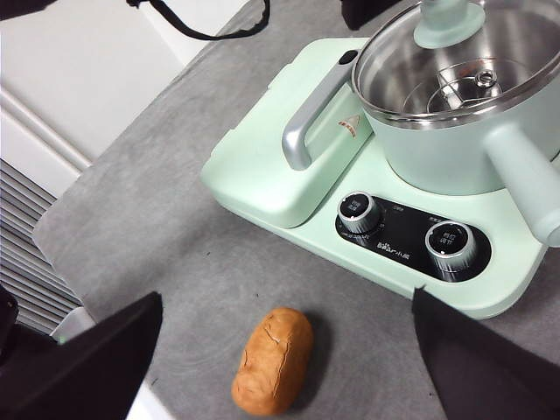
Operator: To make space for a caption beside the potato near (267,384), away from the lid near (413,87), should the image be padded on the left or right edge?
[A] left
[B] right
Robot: [A]
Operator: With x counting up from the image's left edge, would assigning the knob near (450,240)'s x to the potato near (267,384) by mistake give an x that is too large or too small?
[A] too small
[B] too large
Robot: [B]
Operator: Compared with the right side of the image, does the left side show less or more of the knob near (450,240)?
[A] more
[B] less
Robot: [B]
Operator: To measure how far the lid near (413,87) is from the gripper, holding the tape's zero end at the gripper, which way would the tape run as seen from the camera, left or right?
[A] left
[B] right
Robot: [B]
